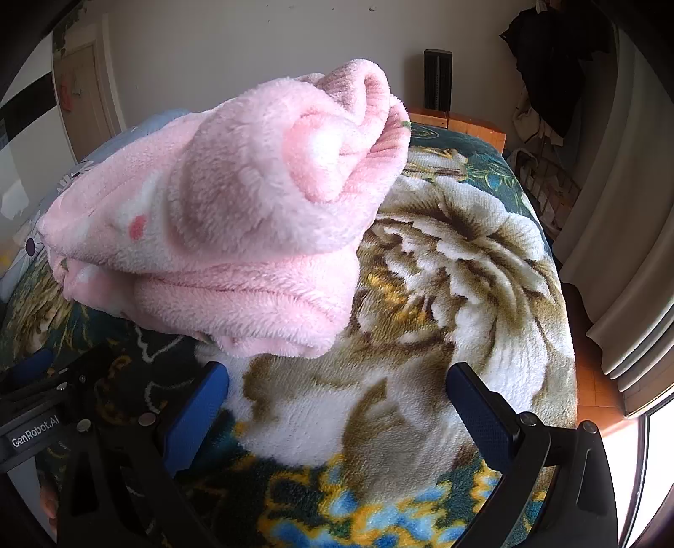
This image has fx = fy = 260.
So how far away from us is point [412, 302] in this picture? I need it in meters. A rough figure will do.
0.13

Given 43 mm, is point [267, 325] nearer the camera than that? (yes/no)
No.

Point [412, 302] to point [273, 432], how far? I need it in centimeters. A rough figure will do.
9

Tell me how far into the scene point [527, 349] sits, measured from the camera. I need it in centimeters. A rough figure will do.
11

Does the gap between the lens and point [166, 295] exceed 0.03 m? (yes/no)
Yes.

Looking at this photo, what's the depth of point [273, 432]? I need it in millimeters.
90

